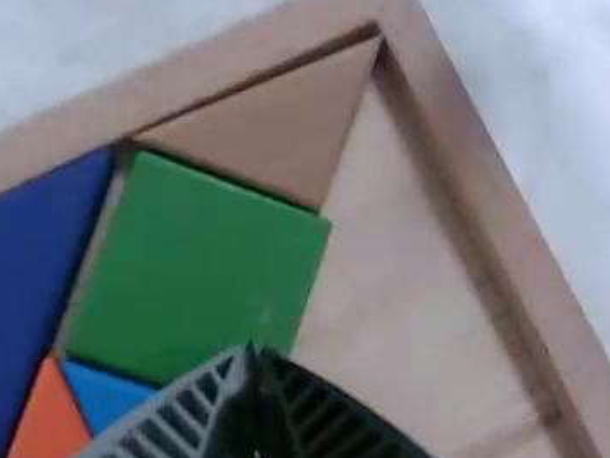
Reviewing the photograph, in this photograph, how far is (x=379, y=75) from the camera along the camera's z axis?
0.152m

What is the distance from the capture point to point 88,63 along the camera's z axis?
150 mm

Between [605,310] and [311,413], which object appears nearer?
[311,413]

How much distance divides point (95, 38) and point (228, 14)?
2.6 cm

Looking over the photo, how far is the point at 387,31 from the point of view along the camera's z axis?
0.148 m

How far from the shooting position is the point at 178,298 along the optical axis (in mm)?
133

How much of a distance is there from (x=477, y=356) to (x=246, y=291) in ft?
0.150

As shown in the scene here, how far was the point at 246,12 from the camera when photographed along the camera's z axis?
155mm

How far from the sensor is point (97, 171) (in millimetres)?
137

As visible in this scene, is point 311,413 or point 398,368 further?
point 398,368

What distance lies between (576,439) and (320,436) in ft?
0.211

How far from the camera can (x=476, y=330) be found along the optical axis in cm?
14.6

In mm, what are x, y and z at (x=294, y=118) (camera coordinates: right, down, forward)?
(-2, -20, 142)

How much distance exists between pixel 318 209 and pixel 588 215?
0.055 m

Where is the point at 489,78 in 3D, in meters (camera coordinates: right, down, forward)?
(0.037, -0.030, 0.157)

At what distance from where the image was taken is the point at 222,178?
0.140m
